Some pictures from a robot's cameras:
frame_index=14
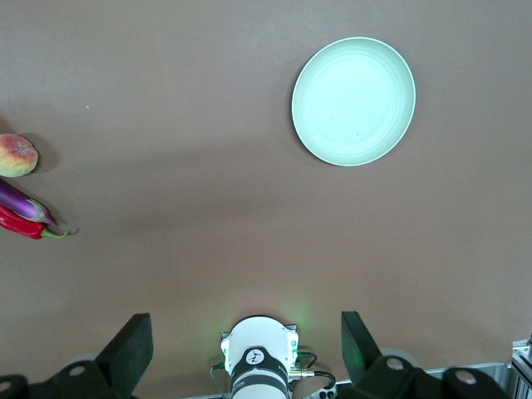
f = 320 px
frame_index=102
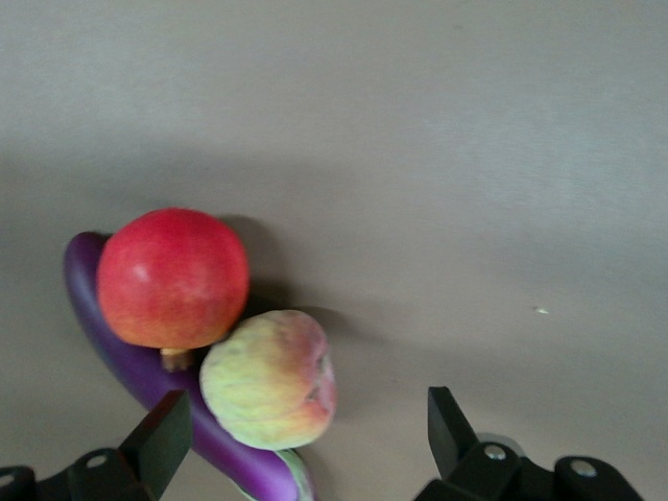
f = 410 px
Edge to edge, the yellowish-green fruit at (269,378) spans 6.8 centimeters.
